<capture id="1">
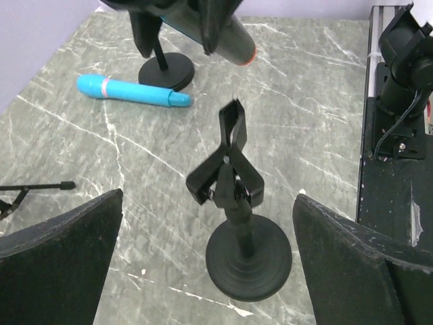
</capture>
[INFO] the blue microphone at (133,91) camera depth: 54.8 cm.
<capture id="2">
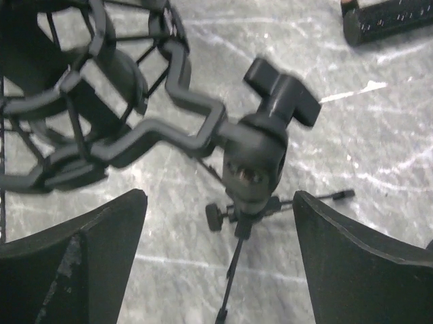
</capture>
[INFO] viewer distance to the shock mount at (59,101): 9.4 cm.
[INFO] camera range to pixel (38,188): 9.6 cm.
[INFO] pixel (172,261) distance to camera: 28.4 cm.
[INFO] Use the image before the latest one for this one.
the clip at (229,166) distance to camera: 19.5 cm.
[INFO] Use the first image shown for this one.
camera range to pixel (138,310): 36.3 cm.
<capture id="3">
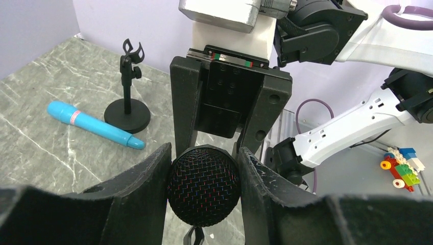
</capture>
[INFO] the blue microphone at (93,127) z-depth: 51.6 cm.
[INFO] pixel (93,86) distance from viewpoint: 62.3 cm.
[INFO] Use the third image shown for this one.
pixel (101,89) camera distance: 62.5 cm.
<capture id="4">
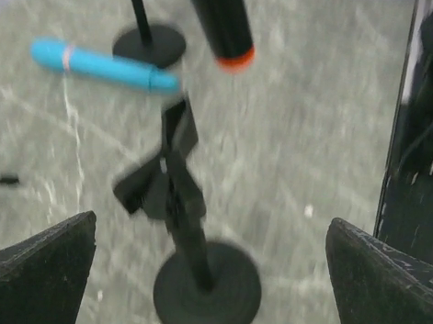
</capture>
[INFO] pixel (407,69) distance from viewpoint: 56.0 cm.
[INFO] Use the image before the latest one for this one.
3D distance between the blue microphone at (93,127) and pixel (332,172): 66.4 cm.
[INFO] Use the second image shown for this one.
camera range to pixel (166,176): 30.9 cm.
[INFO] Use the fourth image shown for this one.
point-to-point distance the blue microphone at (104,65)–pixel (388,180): 41.4 cm.
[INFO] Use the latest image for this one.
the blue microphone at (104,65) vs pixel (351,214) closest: Pixel (351,214).
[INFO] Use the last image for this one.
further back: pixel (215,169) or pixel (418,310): Pixel (215,169).
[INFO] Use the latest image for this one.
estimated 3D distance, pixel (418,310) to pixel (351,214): 38.2 cm.
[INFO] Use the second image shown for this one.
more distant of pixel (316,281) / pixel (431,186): Pixel (431,186).
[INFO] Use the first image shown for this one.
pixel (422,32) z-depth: 33.1 cm.
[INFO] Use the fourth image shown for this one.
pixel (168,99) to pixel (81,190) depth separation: 7.7 cm.
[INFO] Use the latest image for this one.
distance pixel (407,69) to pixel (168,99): 34.2 cm.
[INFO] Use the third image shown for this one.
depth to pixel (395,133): 74.0 cm.
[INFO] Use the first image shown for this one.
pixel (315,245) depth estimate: 11.4 cm.
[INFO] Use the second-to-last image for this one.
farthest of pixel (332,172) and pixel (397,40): Pixel (332,172).
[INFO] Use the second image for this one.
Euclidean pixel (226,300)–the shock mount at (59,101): 21.3 cm.
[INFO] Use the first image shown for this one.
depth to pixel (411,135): 41.9 cm.
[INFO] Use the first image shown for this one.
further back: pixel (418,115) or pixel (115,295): Pixel (418,115).
